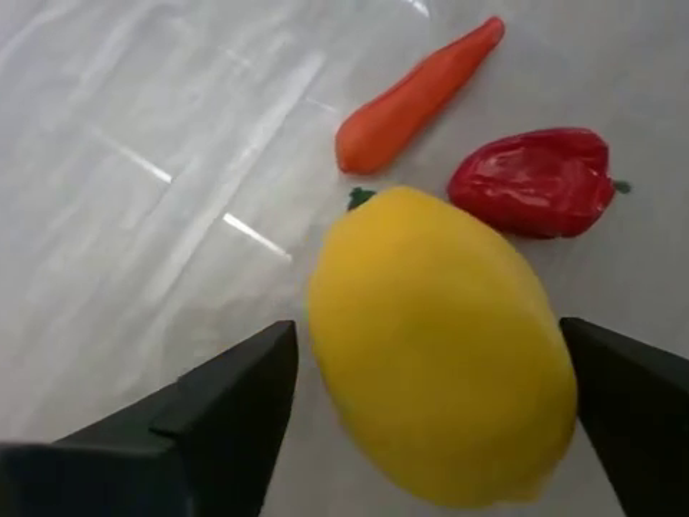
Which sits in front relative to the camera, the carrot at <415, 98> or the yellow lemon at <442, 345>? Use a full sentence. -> Of the carrot at <415, 98> and the yellow lemon at <442, 345>, the one in front from the camera's view is the yellow lemon.
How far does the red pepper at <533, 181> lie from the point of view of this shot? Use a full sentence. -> The range from the camera to the red pepper at <533, 181> is 10.2 cm.
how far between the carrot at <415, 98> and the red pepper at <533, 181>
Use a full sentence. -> The actual distance between the carrot at <415, 98> and the red pepper at <533, 181> is close to 3.5 cm.
